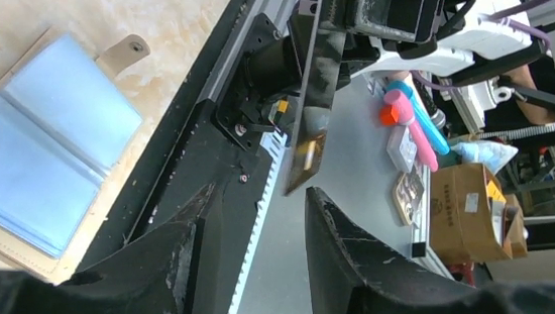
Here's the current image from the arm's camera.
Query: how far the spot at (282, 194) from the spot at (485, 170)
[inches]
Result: about 115.5 inches
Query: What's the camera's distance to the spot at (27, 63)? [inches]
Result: about 11.9 inches
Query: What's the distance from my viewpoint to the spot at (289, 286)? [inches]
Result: about 19.5 inches
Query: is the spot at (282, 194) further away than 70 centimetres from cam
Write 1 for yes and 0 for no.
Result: 0
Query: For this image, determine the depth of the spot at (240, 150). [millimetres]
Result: about 472 millimetres
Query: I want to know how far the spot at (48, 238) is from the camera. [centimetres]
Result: about 28.4 centimetres
